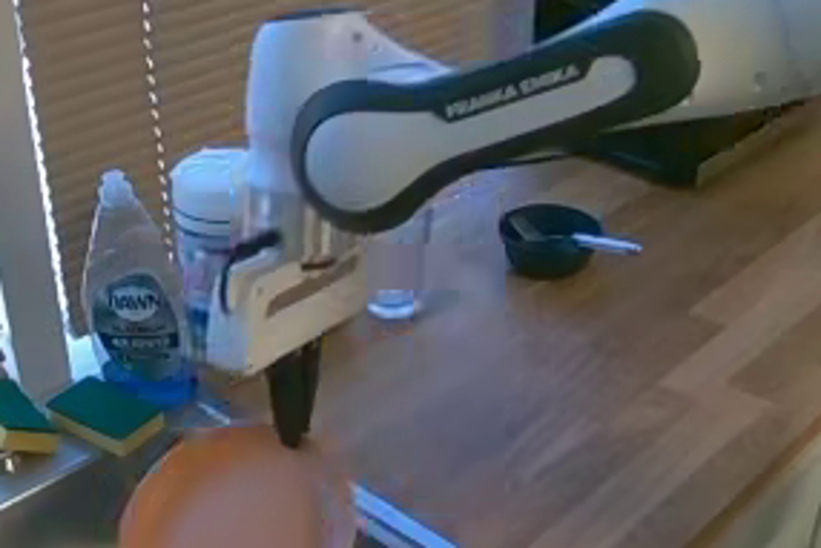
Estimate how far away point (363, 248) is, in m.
0.96
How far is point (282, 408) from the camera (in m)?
0.95
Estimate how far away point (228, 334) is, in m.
0.84
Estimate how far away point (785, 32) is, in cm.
67.2
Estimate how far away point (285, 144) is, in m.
0.84
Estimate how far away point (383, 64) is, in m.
0.82
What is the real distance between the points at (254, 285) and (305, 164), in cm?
12.1
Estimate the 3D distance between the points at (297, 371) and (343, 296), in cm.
7.5
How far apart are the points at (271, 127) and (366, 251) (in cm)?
17.4
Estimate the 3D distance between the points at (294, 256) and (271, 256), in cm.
1.7
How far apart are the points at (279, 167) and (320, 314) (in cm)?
13.7
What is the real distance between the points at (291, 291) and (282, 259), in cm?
3.0
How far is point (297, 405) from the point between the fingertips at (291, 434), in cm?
3.8
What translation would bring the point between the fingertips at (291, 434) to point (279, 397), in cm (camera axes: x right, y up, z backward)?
-0.9, 3.4, 2.5
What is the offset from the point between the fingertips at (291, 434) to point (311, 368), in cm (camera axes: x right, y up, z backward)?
1.7, 5.7, 1.9
